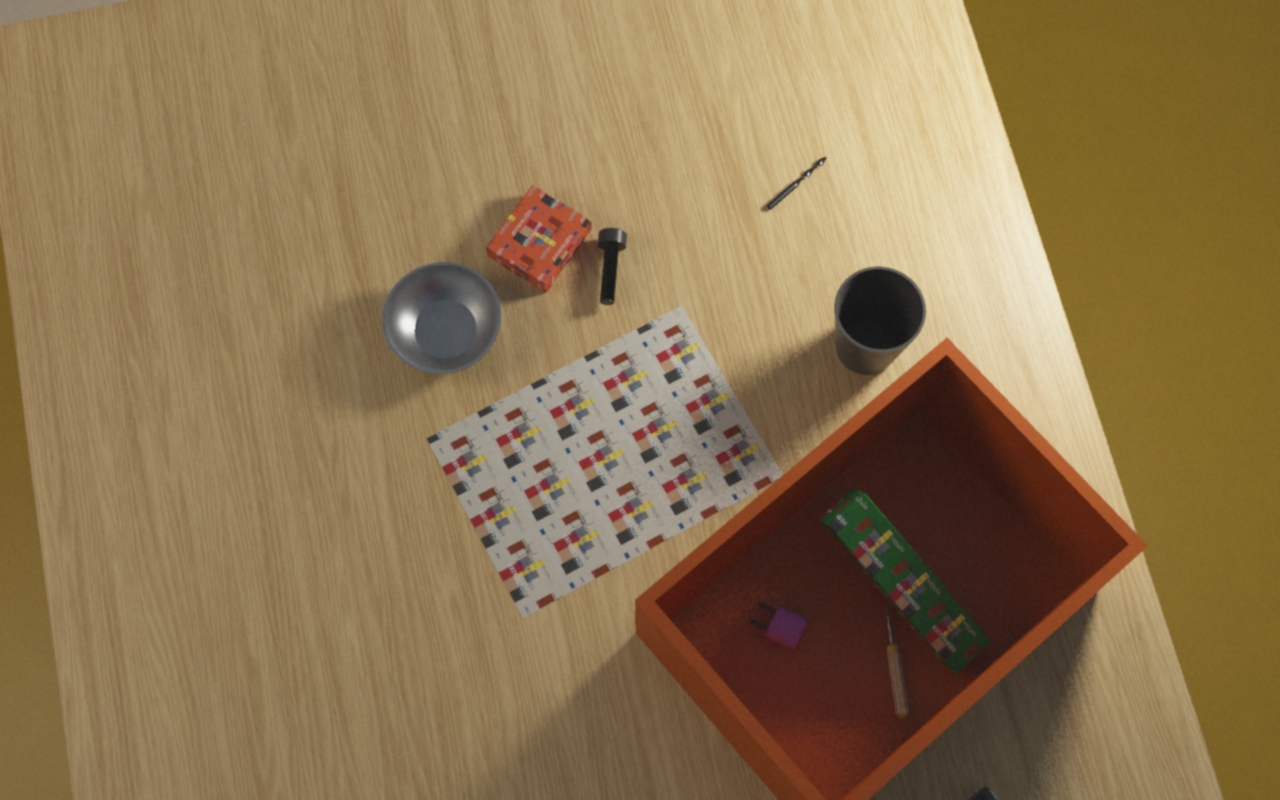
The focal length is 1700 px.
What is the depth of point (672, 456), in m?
1.713
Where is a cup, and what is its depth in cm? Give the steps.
Location: (876, 318)
Opposite edges: (880, 266), (880, 371)
Apparent size = 371 - 266 = 105 px
Physical size ~ 10.4 cm
Distance = focal length * physical size / apparent size = 1700 * 10.4 / 105 = 168.4 cm
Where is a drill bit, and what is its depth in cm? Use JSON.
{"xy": [795, 184], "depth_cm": 179.9}
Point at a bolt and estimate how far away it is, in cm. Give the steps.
Location: (611, 249)
Opposite edges: (612, 227), (612, 304)
Apparent size = 304 - 227 = 77 px
Physical size ~ 8.1 cm
Distance = focal length * physical size / apparent size = 1700 * 8.1 / 77 = 178.8 cm
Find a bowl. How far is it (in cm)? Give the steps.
Location: (441, 318)
Opposite edges: (382, 318), (500, 318)
Apparent size = 500 - 382 = 118 px
Physical size ~ 12.0 cm
Distance = focal length * physical size / apparent size = 1700 * 12.0 / 118 = 172.9 cm
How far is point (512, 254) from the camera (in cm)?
175.2
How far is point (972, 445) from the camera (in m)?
1.669
